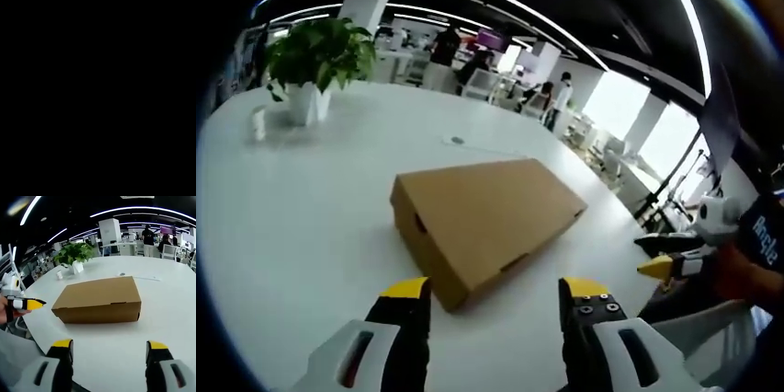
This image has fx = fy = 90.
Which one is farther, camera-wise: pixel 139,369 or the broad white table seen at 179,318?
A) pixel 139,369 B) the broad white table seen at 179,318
B
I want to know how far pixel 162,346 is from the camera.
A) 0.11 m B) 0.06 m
B
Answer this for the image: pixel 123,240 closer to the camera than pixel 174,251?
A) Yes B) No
B
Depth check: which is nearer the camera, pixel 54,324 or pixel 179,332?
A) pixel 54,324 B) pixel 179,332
B
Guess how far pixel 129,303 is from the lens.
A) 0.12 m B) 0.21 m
B
